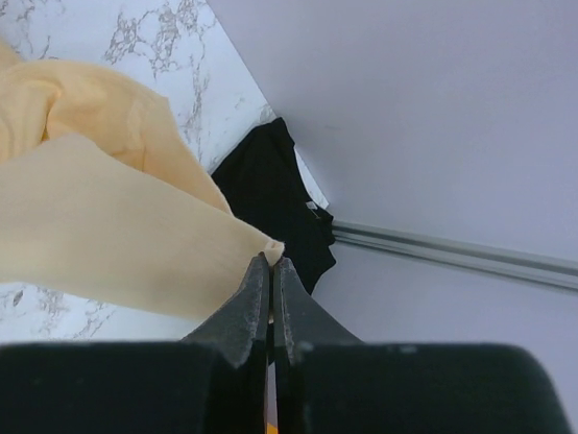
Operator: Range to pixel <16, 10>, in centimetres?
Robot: About 30.8 cm from the camera.
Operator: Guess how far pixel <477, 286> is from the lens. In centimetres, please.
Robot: 53.5 cm or so.
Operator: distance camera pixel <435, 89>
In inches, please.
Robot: The camera is 15.0 in from pixel <435, 89>.
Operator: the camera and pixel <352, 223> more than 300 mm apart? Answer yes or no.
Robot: Yes
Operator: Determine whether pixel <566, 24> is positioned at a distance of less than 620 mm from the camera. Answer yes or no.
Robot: Yes
